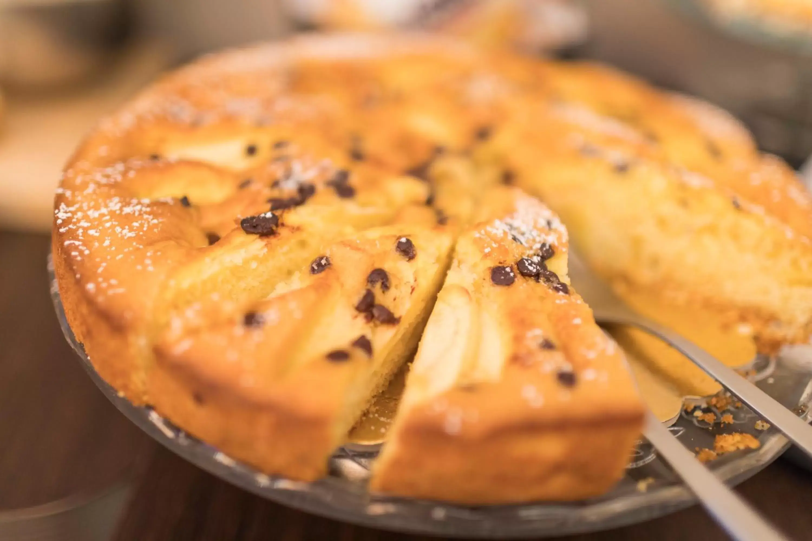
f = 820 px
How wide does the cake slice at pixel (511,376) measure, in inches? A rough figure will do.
4 inches

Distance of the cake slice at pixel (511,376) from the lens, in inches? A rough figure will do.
9 inches

